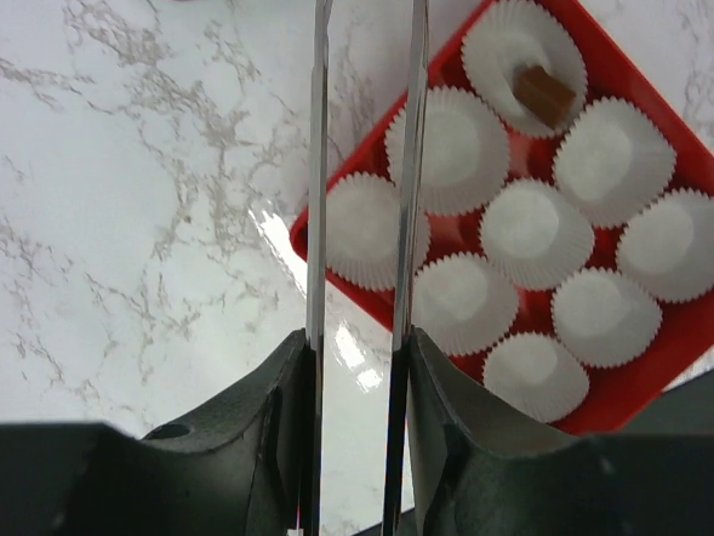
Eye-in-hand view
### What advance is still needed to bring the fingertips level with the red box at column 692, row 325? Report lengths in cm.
Estimated 9.5 centimeters.

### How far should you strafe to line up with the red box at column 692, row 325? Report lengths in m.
Close to 0.223 meters right.

